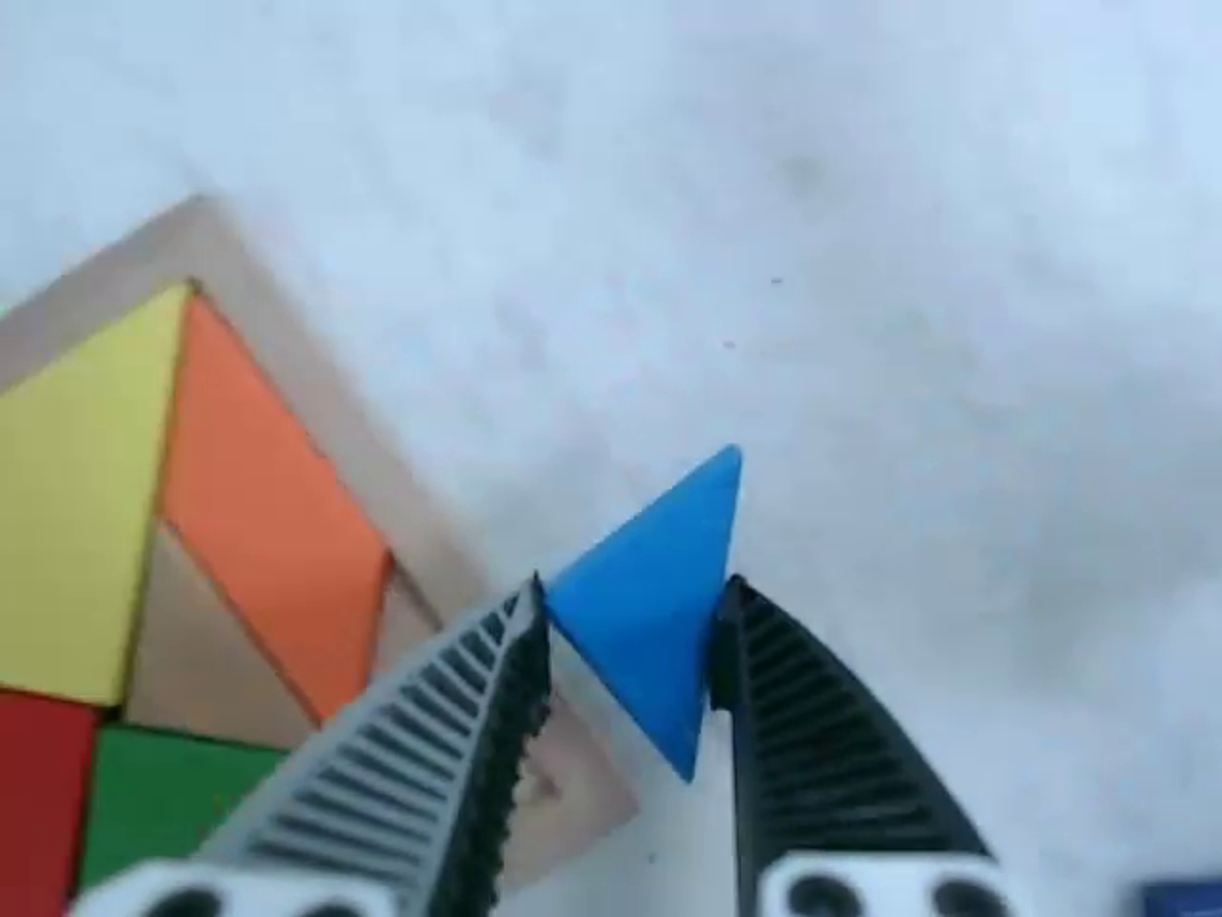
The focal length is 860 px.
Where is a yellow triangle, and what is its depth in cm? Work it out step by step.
Position in the image: (77, 497)
Edge pixels: (38, 692), (98, 333)
Size in the image = √((98 - 38)² + (692 - 333)²) = 364 px
Real size ≈ 5.6 cm
Distance = focal length · real size / size in the image = 860 · 5.6 / 364 = 13.2 cm
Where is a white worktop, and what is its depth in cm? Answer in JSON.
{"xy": [917, 230], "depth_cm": 15.0}
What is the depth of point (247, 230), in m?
0.14
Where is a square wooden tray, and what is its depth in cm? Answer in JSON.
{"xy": [298, 383], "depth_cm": 13.6}
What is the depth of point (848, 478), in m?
0.15
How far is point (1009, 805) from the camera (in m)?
0.16
